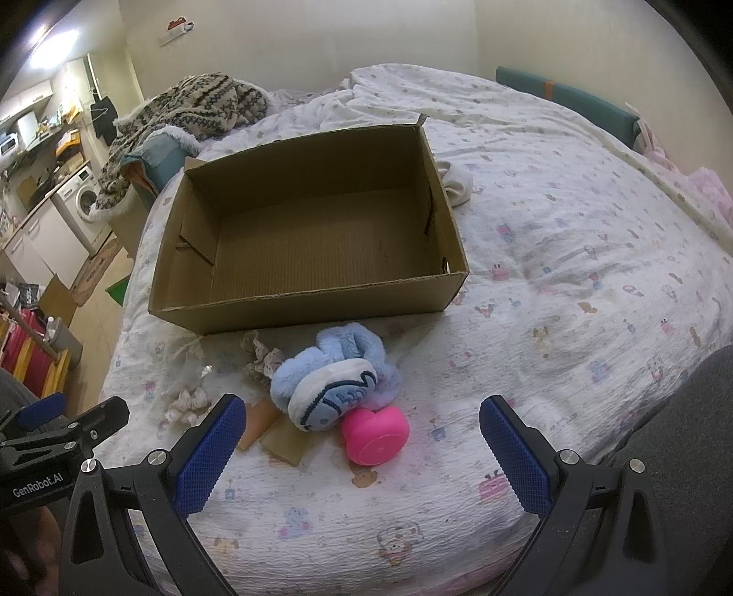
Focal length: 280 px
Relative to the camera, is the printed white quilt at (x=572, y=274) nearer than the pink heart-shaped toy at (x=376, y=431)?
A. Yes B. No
B. No
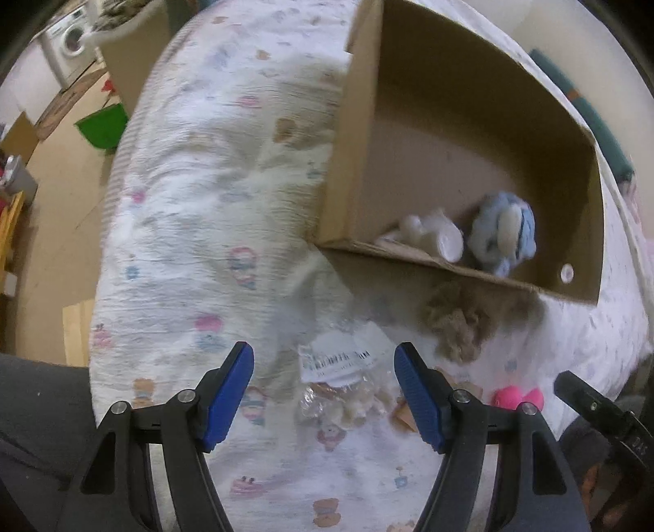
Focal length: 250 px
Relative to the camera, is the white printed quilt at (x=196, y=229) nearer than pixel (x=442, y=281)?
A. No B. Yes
B. Yes
